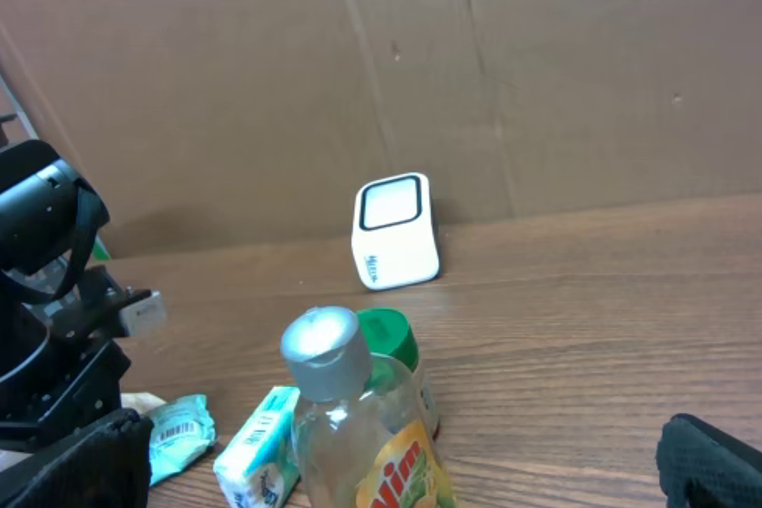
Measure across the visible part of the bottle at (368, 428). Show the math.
True size ≈ 5.2 cm
Endpoints: (296, 455), (418, 410)
Size in pixels = √((418 − 296)² + (455 − 410)²) = 130 px
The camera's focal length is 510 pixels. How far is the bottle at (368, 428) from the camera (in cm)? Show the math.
Depth = focal length × true size / size in pixels = 510 × 5.2 / 130 = 20.4 cm
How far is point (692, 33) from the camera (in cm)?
47.7
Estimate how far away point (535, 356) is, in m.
0.391
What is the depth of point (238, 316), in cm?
59.3
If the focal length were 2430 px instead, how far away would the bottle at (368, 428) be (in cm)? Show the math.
Depth = focal length × true size / size in pixels = 2430 × 5.2 / 130 = 97.2 cm
